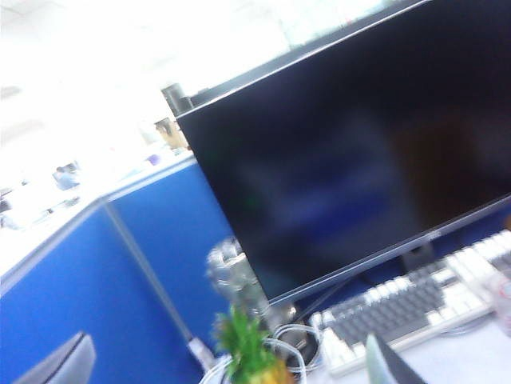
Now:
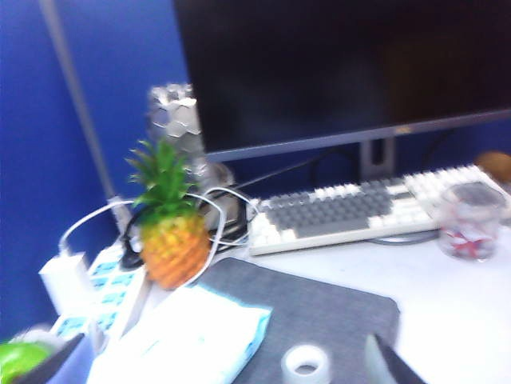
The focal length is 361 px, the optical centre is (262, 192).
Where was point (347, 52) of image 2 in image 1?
[366, 190]
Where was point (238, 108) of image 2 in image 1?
[287, 259]
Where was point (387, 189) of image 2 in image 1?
[434, 276]
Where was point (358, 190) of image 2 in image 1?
[407, 282]
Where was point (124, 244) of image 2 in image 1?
out of view
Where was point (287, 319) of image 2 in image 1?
out of view
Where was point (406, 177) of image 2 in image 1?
[447, 258]
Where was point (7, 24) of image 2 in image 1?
[86, 248]
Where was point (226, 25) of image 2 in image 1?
[261, 203]
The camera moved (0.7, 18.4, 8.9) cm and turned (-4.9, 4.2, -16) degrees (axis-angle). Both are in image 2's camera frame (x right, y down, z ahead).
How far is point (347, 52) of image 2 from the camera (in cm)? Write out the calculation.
Same point in image 1: (366, 190)
Lens distortion: small
Without the rotation = (366, 190) rotated by (4.9, -4.2, 16) degrees = (339, 184)
Shift in y = 184 − 52 = 132 px
Pixels from centre = 184 − 192 = -8 px
Depth = (focal length × move down − pixels from centre × move ahead) / shift = (361 × 18.4 − (-8) × 8.9) / 132 = (6642.4 − (-71.2)) / 132 = 6713.6 / 132 = 50.9 cm
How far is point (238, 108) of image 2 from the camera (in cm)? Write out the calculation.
Same point in image 1: (287, 259)
Lens distortion: small
Without the rotation = (287, 259) rotated by (4.9, -4.2, 16) degrees = (246, 228)
Shift in y = 228 − 108 = 120 px
Pixels from centre = 228 − 192 = 36 px
Depth = (focal length × move down − pixels from centre × move ahead) / shift = (361 × 18.4 − 36 × 8.9) / 120 = (6642.4 − 320.4) / 120 = 6322 / 120 = 52.7 cm
